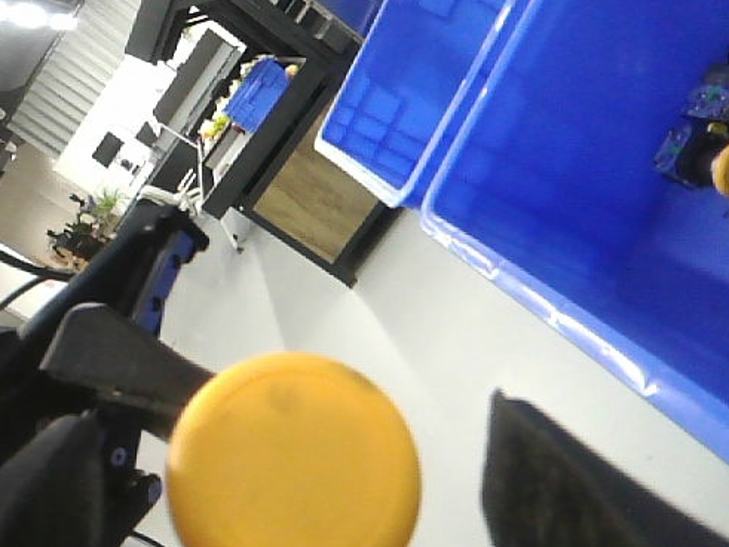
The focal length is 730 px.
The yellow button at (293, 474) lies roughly 12 mm from the fingertips.
